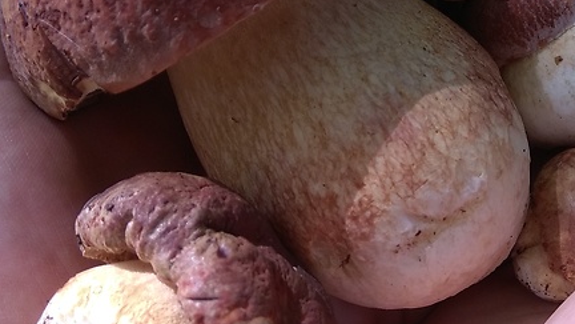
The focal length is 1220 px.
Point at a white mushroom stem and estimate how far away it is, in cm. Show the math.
Location: (362, 135)
Edge pixels: (237, 26), (501, 260)
Span in pixels = sqrt((501 - 237)^2 + (260 - 26)^2) = 353 px
Real span: about 6.7 cm
Depth = focal length * real span / span in pixels = 1220 * 6.7 / 353 = 23.2 cm
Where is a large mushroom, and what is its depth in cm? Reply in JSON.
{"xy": [280, 23], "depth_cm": 23.3}
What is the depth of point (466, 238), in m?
0.23
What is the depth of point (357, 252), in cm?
22.8
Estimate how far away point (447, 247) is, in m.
0.23
